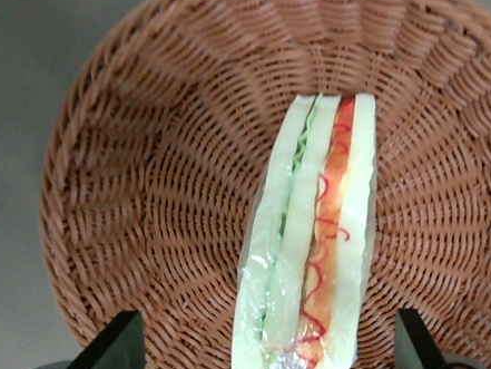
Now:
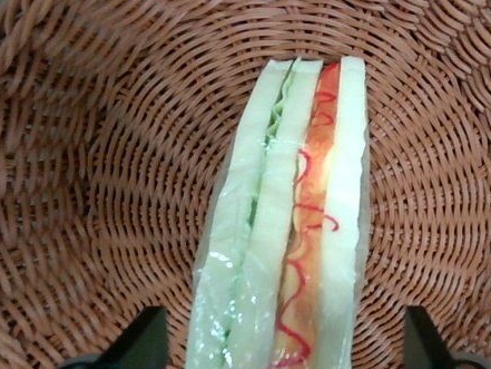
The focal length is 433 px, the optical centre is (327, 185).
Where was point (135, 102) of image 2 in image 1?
[185, 127]
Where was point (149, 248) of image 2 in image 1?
[194, 248]
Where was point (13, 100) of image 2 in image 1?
[94, 130]
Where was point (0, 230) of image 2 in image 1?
[80, 232]
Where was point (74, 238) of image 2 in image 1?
[133, 238]
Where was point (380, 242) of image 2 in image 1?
[387, 247]
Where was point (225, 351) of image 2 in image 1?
[262, 329]
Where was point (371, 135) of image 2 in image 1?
[380, 158]
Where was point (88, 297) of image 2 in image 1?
[144, 287]
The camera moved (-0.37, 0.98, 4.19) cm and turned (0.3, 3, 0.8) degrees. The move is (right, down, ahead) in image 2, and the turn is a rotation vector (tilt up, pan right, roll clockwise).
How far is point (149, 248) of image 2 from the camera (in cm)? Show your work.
In image 1: (194, 248)
Lens distortion: small
With the camera's turn undone = (194, 248) rotated by (-0.3, -3, -0.8) degrees = (170, 254)
Disparity in x = 170 - 149 = 21 px
Pixels from centre = 170 - 327 = -157 px
Depth = (focal length * move right - pixels from centre * move ahead) / disparity = (433 * (-0.37) - (-157) * 4.19) / 21 = (-160.21 - (-657.83)) / 21 = 497.62 / 21 = 23.7 cm
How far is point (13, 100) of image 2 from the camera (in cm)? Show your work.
In image 1: (94, 130)
Lens distortion: small
With the camera's turn undone = (94, 130) rotated by (-0.3, -3, -0.8) degrees = (63, 134)
Disparity in x = 63 - 13 = 50 px
Pixels from centre = 63 - 327 = -264 px
Depth = (focal length * move right - pixels from centre * move ahead) / disparity = (433 * (-0.37) - (-264) * 4.19) / 50 = (-160.21 - (-1106.16)) / 50 = 945.95 / 50 = 18.9 cm
